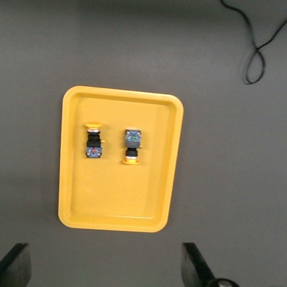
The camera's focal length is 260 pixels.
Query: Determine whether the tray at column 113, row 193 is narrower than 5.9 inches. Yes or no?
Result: no
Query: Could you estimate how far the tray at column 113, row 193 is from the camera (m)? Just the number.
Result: 0.644
